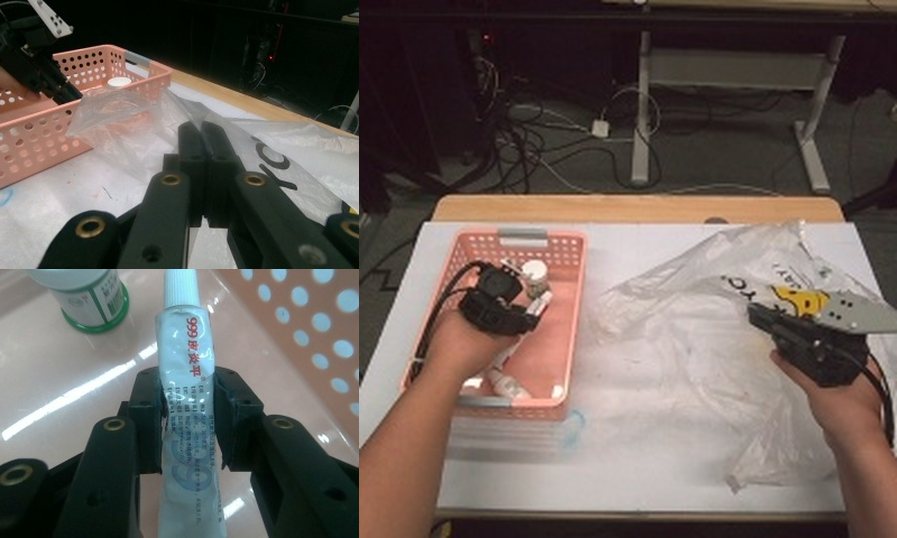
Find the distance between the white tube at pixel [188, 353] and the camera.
about 0.096 meters
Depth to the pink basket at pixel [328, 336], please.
about 0.110 meters
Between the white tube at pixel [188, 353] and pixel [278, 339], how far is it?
about 0.069 meters
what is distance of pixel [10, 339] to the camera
about 0.137 meters
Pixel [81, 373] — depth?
about 0.137 meters
